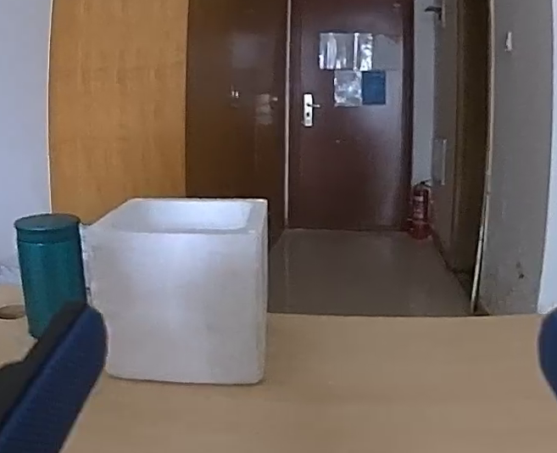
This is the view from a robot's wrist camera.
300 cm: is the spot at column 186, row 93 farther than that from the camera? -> no
